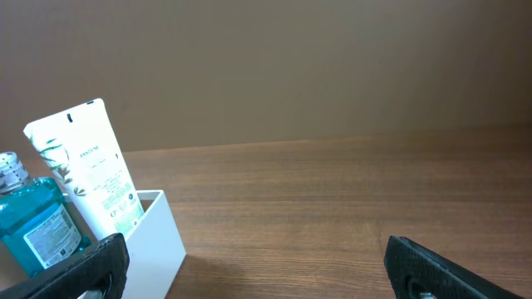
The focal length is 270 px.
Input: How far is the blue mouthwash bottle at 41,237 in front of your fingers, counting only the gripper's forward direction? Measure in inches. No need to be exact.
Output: 6 in
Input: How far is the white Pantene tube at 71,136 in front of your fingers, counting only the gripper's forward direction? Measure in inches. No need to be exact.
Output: 6 in
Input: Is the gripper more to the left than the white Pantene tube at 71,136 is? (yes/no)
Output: No
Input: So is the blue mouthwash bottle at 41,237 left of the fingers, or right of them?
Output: Left
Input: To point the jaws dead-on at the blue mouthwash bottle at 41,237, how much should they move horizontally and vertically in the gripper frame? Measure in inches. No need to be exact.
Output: Left 9 in / down 5 in
